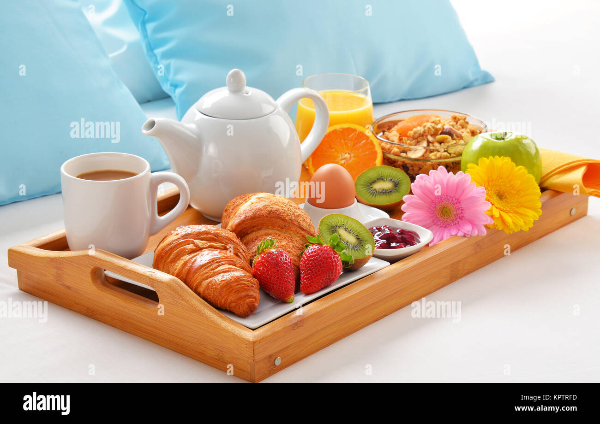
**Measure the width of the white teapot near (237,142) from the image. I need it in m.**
0.170 m

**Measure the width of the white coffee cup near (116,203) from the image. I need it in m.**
0.119 m

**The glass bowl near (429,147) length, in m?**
0.124 m

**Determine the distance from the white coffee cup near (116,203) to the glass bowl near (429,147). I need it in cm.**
39.1 cm

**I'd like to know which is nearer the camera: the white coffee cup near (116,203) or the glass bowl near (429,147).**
the white coffee cup

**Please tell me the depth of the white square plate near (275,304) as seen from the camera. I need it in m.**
0.864 m

